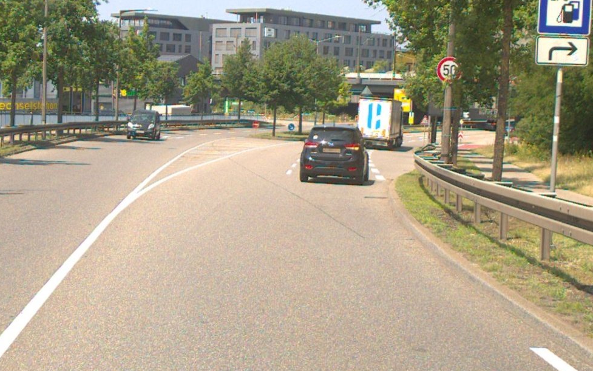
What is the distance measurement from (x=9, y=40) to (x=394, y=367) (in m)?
35.7

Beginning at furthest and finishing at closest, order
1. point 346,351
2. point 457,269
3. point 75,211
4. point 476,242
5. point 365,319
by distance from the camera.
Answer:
point 75,211, point 476,242, point 457,269, point 365,319, point 346,351

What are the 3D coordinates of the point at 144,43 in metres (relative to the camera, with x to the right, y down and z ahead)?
(-12.04, -10.75, 76.95)

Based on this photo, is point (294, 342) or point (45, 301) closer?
point (294, 342)

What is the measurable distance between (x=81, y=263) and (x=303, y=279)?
2.33 metres

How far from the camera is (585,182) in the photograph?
1061 inches

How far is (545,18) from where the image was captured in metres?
11.9

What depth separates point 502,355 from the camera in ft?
22.5

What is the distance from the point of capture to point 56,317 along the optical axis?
24.4 ft

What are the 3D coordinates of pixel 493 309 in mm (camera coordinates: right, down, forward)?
(1675, 1006, 8679)

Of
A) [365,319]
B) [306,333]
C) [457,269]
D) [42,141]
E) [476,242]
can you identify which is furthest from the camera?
[42,141]

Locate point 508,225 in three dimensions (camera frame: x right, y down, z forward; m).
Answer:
(2.73, 0.49, 13.10)

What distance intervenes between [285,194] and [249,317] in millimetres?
13800

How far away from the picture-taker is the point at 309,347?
692 cm

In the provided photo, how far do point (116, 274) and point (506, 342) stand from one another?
4.04 m

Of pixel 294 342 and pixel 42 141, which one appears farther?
pixel 42 141

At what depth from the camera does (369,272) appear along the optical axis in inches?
417

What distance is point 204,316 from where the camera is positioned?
7.72 meters

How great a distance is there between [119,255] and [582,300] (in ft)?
16.6

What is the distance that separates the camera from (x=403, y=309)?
8505 mm

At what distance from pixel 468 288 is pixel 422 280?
540 mm

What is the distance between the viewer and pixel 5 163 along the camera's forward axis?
1111 inches

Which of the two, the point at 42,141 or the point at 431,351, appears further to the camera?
the point at 42,141
